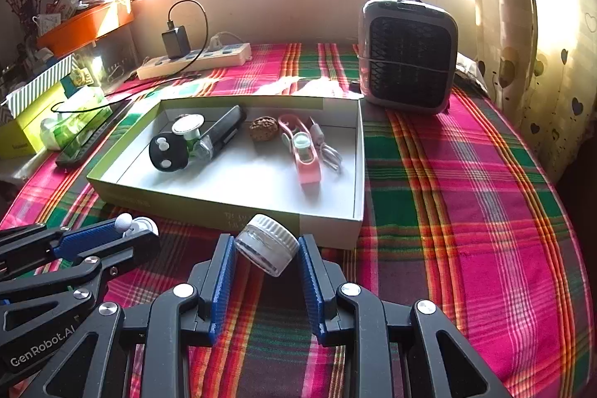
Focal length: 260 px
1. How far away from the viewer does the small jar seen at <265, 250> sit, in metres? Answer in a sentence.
The small jar seen at <265, 250> is at a depth of 0.108 metres.
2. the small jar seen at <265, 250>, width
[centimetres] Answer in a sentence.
To fit around the small jar seen at <265, 250>, the fingers should spread 2.6 centimetres.
